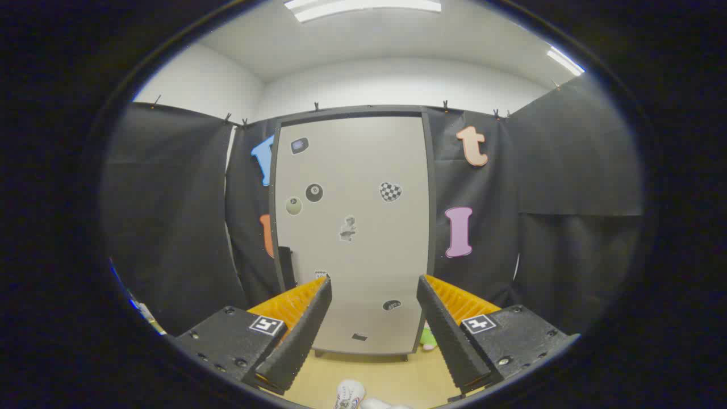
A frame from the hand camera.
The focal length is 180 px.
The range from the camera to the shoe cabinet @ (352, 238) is 27.4 centimetres.
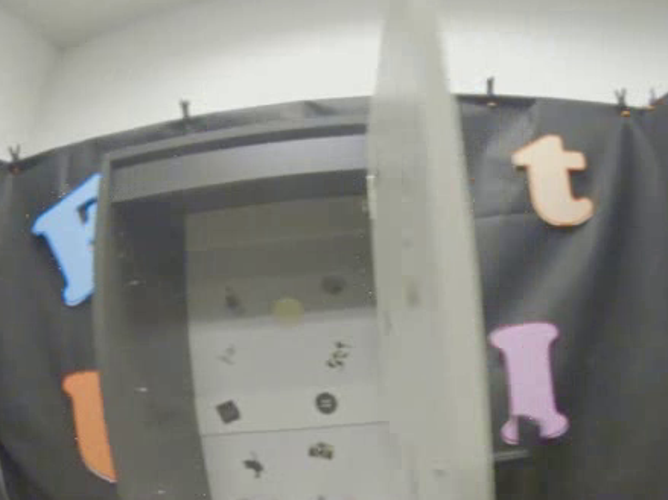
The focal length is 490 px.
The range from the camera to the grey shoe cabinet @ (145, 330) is 69.5 centimetres.
